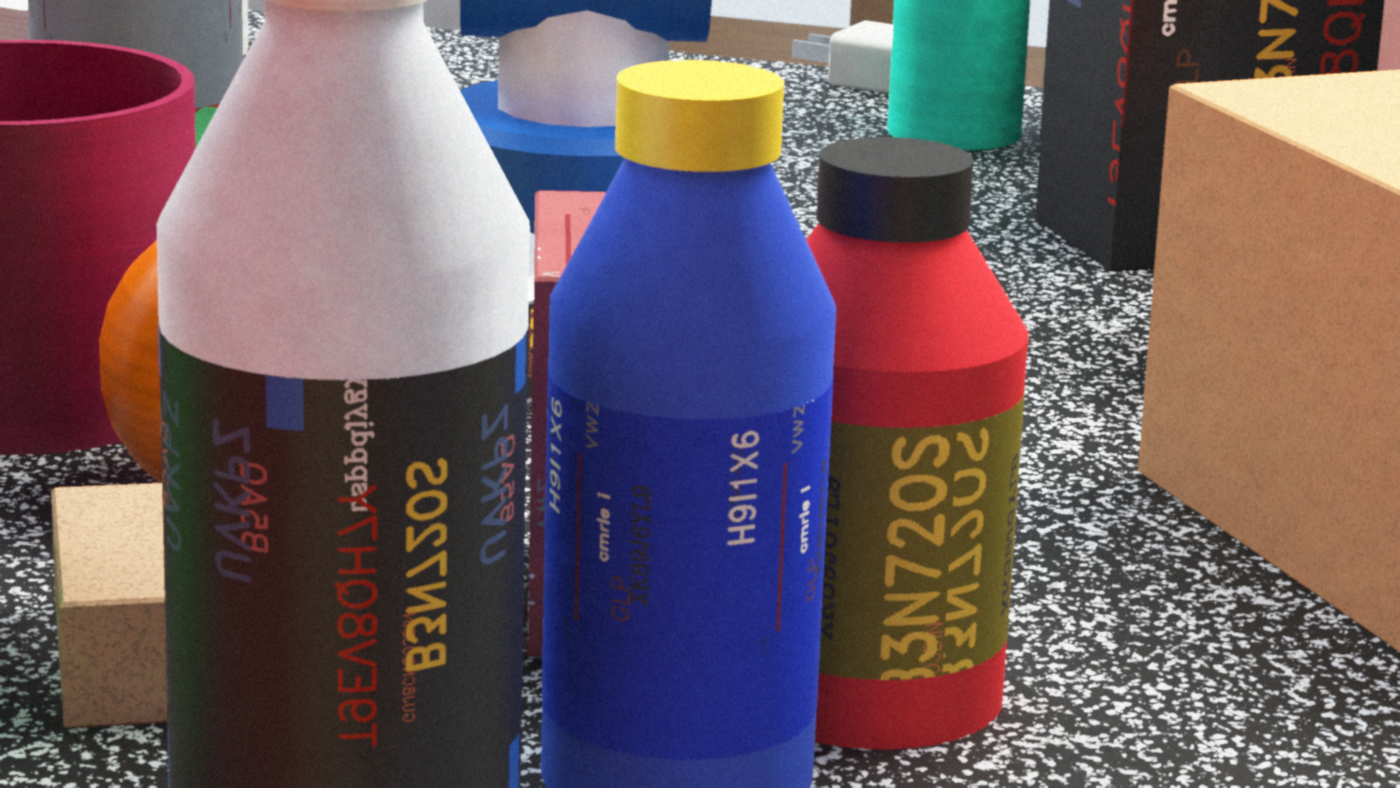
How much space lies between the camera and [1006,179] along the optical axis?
1.050 m

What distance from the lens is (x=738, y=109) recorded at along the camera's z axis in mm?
570

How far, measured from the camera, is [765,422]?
1.899 ft

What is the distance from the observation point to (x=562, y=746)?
0.608 metres

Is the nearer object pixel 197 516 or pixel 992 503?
pixel 197 516

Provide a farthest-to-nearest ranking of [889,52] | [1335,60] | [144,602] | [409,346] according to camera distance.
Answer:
1. [889,52]
2. [1335,60]
3. [144,602]
4. [409,346]

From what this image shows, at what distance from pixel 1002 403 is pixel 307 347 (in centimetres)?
16.2

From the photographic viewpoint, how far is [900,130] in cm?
109.2

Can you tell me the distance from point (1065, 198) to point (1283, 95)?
0.229m

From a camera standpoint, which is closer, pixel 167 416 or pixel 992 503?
pixel 167 416

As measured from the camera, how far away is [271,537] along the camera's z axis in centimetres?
53.2

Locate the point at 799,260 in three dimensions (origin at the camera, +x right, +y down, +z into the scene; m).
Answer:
(0.018, -0.024, 0.583)

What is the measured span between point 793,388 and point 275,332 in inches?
4.13

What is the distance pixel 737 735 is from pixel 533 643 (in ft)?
0.287

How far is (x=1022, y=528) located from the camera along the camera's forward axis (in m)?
0.755

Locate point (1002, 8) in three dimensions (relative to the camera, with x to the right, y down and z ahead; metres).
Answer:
(0.100, -0.128, 1.070)

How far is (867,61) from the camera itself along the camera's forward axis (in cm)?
115.4

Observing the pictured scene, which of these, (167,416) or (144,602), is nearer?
(167,416)

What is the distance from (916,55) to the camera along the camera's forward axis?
1.079 metres

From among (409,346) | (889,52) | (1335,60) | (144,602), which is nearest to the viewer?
(409,346)

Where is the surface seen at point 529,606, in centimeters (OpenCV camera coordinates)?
(-3.5, 4.4, 67.1)

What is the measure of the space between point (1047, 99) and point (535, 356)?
37.3 centimetres

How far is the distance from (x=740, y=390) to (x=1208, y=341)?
0.212 m
